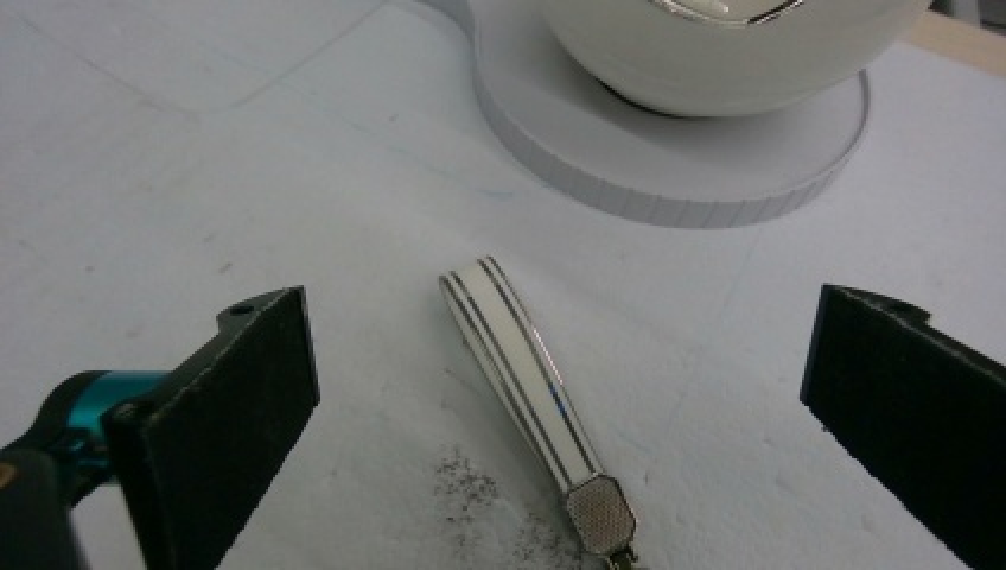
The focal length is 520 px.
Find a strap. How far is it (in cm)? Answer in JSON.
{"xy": [523, 381], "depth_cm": 14.1}
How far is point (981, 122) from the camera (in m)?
0.23
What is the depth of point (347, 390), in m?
0.15
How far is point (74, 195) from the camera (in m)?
0.18
